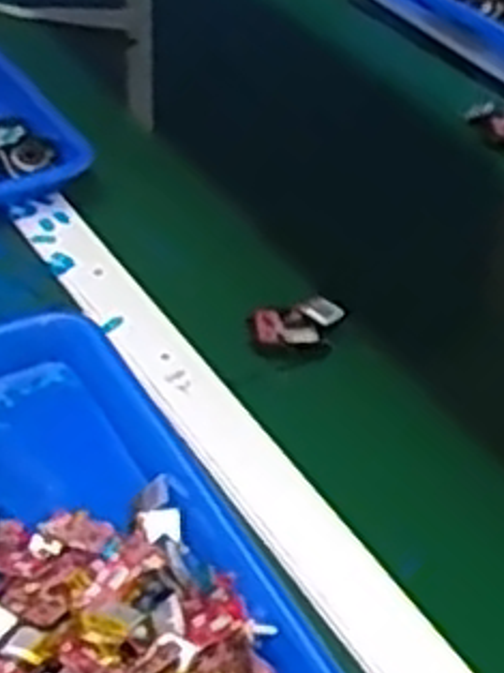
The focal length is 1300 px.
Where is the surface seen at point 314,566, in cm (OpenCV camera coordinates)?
(2.9, 10.7, 60.7)

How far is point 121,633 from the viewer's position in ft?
1.832

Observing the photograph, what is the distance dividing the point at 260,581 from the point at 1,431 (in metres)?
0.204

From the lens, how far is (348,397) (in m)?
0.751

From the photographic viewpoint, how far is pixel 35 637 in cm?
56.6

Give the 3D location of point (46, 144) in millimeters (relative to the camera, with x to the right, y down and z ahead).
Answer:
(-139, -130, 886)

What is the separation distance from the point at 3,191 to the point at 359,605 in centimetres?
38.4

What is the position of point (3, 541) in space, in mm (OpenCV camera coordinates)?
(-117, 96, 616)

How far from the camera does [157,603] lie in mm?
566

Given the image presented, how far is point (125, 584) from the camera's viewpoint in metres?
0.579

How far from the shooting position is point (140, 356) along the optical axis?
75.1 cm

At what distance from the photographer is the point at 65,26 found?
1.225 meters

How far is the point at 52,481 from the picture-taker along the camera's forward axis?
728 millimetres

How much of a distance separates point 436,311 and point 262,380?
1.803 ft

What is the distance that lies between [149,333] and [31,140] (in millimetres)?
203

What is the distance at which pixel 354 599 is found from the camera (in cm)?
62.6

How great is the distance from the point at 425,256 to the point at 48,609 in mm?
785
